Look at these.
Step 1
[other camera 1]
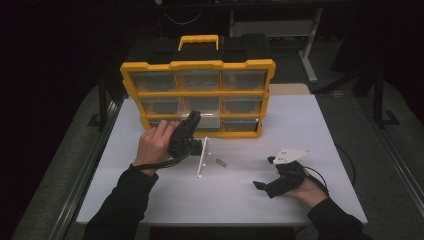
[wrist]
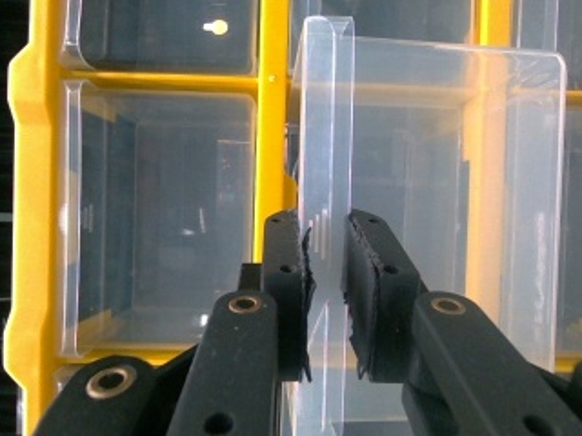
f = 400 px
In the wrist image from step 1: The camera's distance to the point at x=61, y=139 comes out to 0.161 metres.
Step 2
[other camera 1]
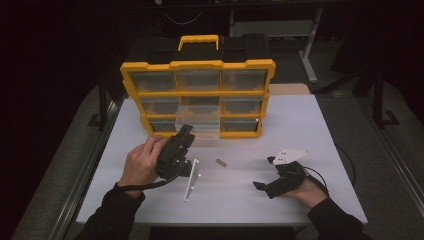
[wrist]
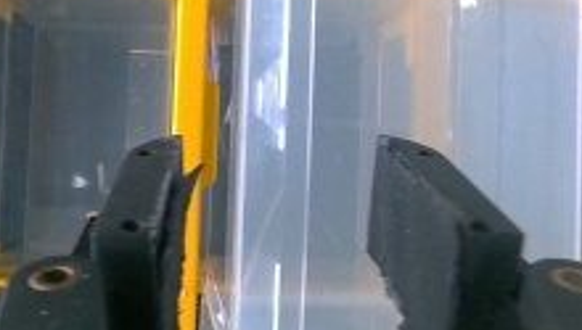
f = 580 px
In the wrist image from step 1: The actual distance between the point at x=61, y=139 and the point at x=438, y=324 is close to 0.160 metres.
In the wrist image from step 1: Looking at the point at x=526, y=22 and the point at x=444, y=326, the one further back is the point at x=526, y=22.
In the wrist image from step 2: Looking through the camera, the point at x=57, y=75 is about 0.227 metres away.
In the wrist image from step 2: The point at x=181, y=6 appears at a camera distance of 0.220 metres.
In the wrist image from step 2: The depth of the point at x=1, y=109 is 0.216 metres.
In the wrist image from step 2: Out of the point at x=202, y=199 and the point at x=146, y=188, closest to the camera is the point at x=146, y=188.
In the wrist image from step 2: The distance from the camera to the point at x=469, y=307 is 0.082 metres.
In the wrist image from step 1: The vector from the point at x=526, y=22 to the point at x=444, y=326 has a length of 0.161 metres.
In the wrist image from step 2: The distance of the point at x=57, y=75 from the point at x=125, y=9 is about 0.039 metres.
